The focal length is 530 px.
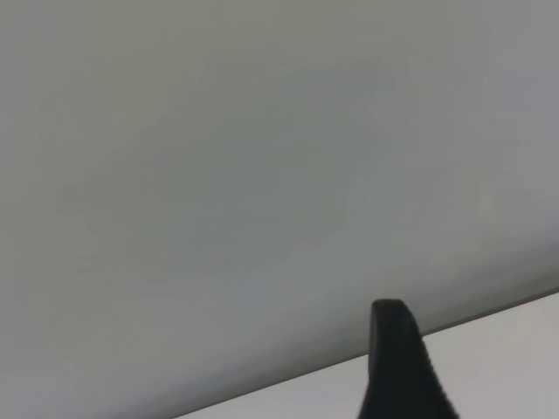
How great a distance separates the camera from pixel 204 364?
563mm

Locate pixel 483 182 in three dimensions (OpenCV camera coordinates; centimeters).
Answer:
(17.5, -2.9, 47.7)

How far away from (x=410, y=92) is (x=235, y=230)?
0.179 metres

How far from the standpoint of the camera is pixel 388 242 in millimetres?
501

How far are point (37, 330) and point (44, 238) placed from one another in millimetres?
111

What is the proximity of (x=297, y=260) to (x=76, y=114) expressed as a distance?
22.9cm

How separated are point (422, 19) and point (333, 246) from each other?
0.213 m

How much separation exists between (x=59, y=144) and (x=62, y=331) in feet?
0.659

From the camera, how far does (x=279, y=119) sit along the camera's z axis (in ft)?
1.277

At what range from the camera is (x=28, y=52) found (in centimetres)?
31.7

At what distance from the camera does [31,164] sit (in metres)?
0.374

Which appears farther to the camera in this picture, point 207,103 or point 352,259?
point 352,259

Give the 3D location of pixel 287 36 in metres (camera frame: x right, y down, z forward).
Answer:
(0.001, -0.114, 0.341)

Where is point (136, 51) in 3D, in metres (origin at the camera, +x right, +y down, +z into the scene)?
(-0.091, -0.101, 0.331)

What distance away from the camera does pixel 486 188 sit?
1.581 ft

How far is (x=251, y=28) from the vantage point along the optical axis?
1.086 ft

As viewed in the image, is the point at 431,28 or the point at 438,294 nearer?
the point at 431,28

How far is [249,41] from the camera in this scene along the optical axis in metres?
0.339

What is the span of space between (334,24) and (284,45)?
3.5 centimetres

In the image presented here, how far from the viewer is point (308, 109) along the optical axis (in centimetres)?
38.9

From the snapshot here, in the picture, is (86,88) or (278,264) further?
(278,264)
